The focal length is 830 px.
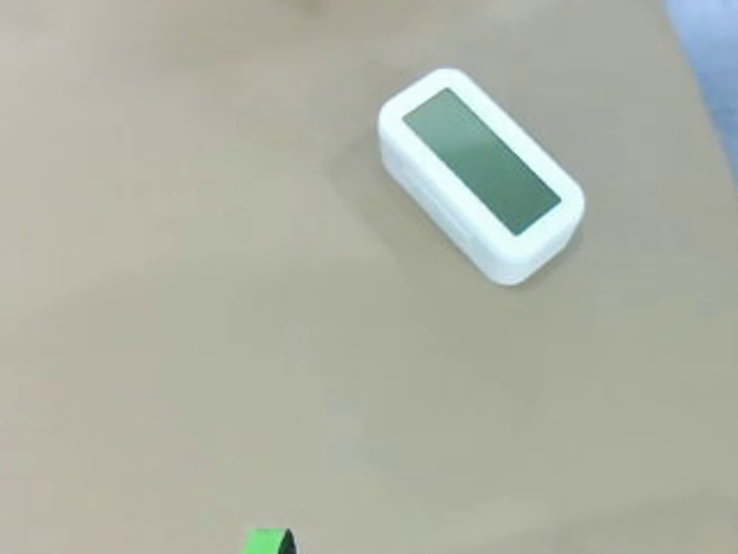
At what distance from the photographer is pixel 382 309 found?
0.526 m

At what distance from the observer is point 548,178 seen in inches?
19.82

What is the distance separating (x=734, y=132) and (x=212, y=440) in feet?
4.773

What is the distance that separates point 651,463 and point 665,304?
4.13 inches

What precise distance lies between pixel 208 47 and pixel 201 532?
347 mm

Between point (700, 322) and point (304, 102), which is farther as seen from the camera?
point (304, 102)

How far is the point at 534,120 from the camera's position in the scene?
1.877ft

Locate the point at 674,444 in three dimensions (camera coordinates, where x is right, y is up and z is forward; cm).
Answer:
(18.5, -10.3, 48.1)

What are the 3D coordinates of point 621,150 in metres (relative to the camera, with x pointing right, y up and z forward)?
(0.174, 0.089, 0.561)

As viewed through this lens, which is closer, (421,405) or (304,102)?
(421,405)

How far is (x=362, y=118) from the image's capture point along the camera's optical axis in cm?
57.9

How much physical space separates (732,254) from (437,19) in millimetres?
275

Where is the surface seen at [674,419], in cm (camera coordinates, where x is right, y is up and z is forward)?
(18.6, -8.8, 48.7)

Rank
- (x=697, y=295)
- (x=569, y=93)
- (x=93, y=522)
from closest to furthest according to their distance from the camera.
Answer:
(x=93, y=522)
(x=697, y=295)
(x=569, y=93)

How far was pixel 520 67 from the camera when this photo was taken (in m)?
0.590

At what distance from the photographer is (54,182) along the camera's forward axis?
1.883ft

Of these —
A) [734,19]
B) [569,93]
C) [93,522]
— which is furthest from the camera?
[734,19]

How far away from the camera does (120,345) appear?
20.70 inches

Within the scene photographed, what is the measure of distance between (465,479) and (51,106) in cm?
40.4

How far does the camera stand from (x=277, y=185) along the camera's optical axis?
56.3 cm

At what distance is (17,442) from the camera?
0.505m

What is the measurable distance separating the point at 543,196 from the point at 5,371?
1.199 feet

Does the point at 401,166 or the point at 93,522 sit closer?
the point at 93,522
